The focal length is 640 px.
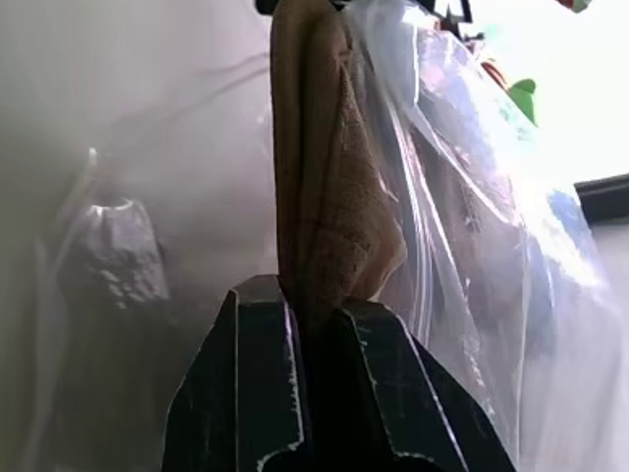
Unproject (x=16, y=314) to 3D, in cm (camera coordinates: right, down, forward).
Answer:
(-6.3, 1.6, 12.9)

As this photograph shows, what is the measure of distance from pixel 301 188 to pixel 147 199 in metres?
0.098

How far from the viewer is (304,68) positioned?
10.5 cm

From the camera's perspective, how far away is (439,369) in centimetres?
7.6

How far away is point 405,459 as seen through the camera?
64 mm

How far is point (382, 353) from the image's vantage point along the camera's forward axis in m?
0.075

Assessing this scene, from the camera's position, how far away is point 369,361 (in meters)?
0.074

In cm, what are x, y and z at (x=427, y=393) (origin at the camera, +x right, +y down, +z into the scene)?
(1.2, 1.7, 7.1)

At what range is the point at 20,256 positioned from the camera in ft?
0.441

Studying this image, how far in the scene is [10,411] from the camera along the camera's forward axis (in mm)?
120

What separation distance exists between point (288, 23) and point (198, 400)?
0.066m

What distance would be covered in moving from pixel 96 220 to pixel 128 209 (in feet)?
0.044

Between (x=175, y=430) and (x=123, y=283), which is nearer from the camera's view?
(x=175, y=430)

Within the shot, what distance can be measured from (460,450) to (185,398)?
3.0cm

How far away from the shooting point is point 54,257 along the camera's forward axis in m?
0.144

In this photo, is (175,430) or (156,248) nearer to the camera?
(175,430)

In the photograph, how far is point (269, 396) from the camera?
6.7 centimetres

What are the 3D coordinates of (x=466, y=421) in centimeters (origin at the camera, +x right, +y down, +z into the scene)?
(1.6, 2.0, 6.9)

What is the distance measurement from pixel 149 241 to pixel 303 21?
3.48 inches
